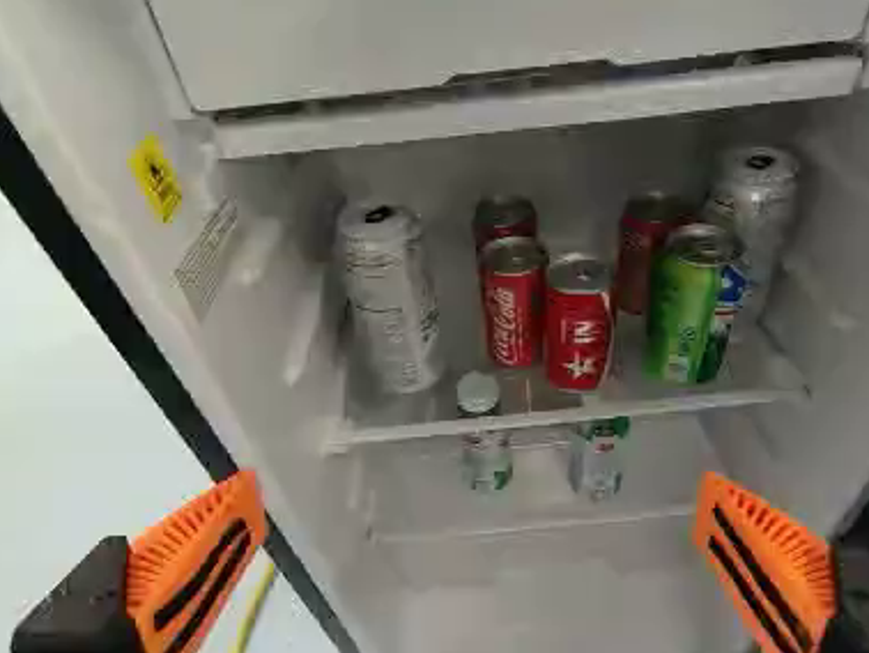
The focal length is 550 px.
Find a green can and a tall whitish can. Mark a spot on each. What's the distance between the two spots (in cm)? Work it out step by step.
Green can: pixel (695, 256), depth ≈ 38.6 cm
Tall whitish can: pixel (757, 191), depth ≈ 38.9 cm
Offset in the image plane ≈ 6.5 cm
Depth offset = 38.9 − 38.6 = 0.3 cm
Total distance = √(offset in the image plane² + depth offset²) = √(6.5² + 0.3²) = 6.5 cm
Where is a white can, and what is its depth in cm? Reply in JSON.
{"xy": [382, 260], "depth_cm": 38.2}
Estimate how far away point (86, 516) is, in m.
0.88
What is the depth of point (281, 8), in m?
0.24
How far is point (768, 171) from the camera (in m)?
0.39
